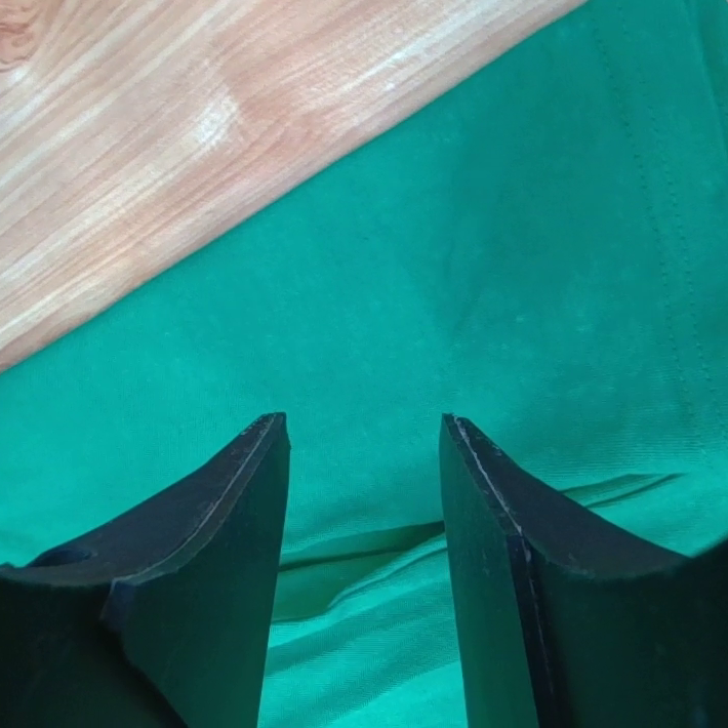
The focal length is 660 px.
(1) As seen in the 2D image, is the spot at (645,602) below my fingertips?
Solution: yep
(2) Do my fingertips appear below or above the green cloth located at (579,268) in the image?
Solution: below
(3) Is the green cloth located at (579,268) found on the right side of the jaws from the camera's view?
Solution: yep
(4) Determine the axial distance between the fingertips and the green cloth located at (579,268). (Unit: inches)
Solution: roughly 2.2 inches
